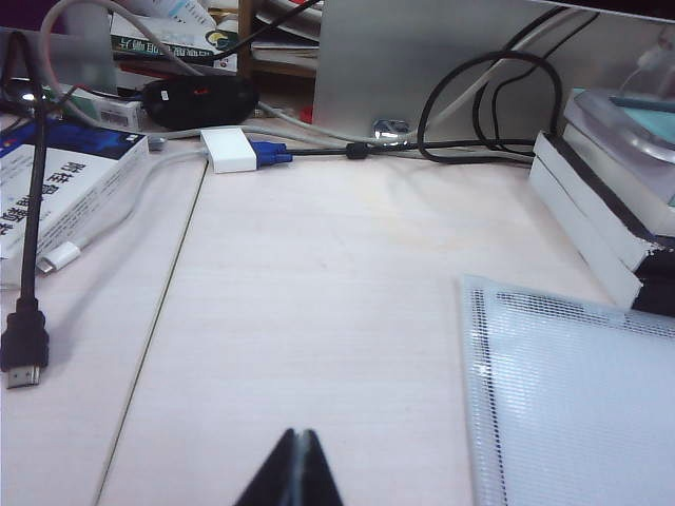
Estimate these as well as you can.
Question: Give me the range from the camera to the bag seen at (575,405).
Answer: About 270 mm.

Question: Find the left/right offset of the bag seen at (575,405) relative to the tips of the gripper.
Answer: I'd say 136 mm to the right.

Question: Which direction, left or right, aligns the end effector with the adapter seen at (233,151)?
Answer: Left!

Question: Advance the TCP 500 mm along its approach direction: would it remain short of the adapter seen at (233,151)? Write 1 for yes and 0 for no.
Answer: 0

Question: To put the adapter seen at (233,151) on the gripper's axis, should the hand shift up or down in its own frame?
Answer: It's down in the gripper's frame.

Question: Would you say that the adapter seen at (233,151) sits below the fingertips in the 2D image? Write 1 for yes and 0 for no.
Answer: 0.

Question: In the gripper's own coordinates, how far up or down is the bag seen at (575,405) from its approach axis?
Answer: It's 126 mm down.

